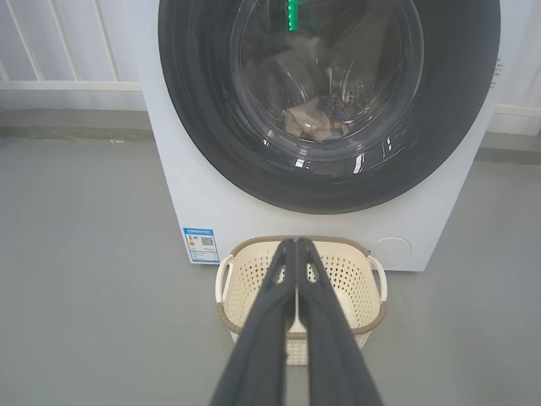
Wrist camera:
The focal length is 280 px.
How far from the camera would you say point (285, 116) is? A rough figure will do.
I'd say 0.53 m.
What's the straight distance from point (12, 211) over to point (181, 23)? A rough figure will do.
Estimated: 0.87 m.
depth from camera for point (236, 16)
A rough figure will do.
Approximately 0.38 m.
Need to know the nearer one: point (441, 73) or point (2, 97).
The closer one is point (441, 73).
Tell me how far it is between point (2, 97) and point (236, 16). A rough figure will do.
1.40 m
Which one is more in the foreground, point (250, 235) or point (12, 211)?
Should be point (250, 235).
